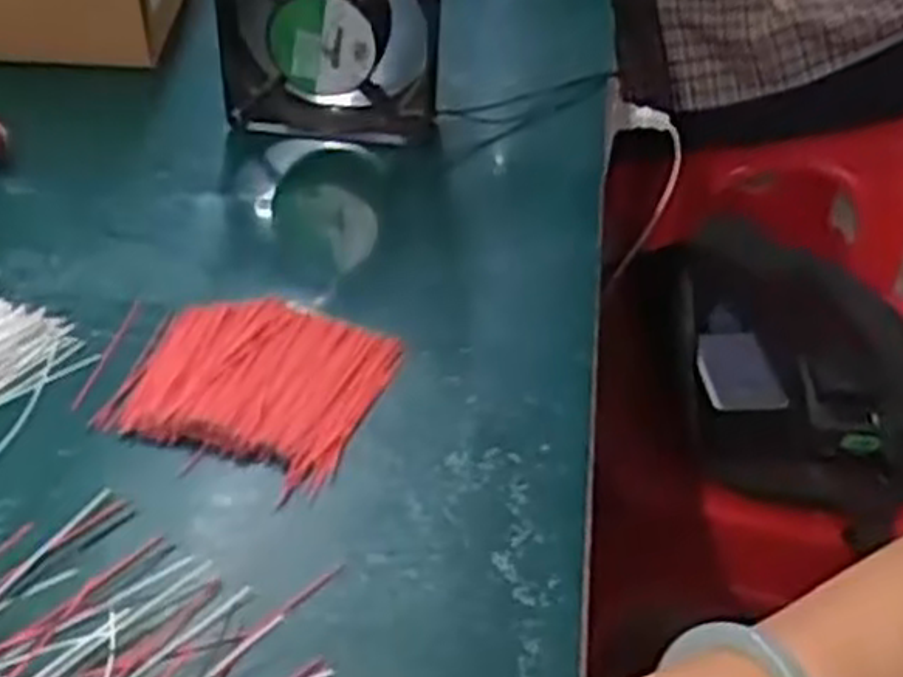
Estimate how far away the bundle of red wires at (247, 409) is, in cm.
49.6
